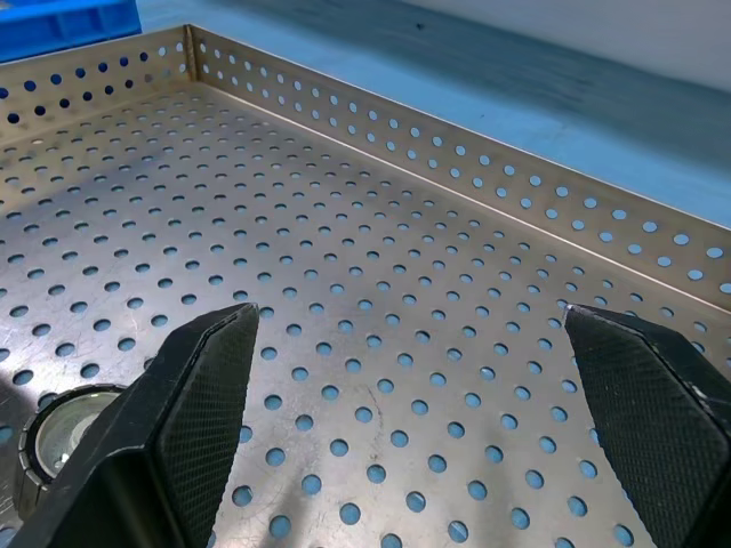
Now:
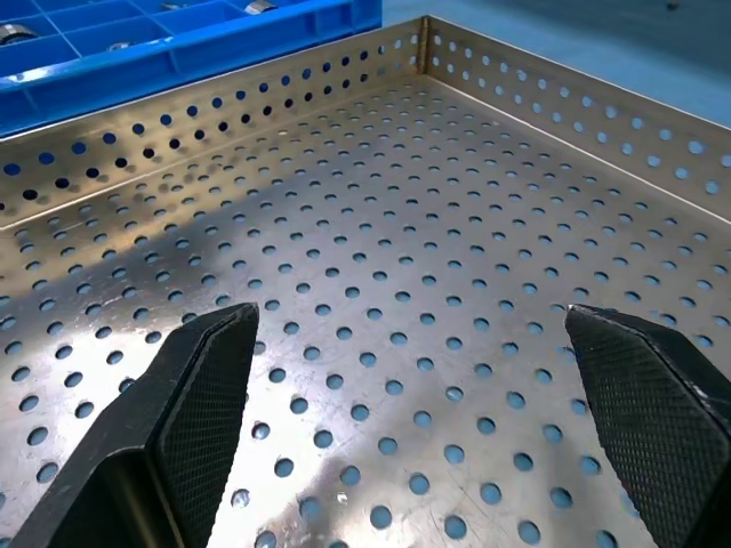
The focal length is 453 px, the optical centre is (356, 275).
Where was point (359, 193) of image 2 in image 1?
[126, 196]
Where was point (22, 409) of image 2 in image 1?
out of view
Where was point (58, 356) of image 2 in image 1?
out of view
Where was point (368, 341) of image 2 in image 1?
[133, 333]
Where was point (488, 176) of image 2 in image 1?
[257, 170]
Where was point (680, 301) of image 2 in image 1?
[415, 256]
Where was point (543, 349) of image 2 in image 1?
[303, 312]
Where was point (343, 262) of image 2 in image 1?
[106, 262]
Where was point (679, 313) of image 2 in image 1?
[414, 265]
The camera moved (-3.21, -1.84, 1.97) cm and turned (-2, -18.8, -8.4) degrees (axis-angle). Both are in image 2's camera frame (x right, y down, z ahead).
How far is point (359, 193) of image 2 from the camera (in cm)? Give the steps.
In image 1: (126, 196)
Lens distortion: small
With the camera's turn undone = (126, 196) rotated by (2, 18.8, 8.4) degrees = (303, 168)
Disparity in x = 303 − 359 = -56 px
Pixels from centre = 303 − 356 = -53 px
Depth = (focal length × move right − pixels from centre × move ahead) / disparity = (453 × (-3.21) − (-53) × 1.97) / (-56) = (-1454.13 − (-104.41)) / (-56) = -1349.72 / (-56) = 24.1 cm
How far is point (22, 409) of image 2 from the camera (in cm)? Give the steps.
In image 1: out of view, so can't triangulate
Depth ≈ 16.0 cm
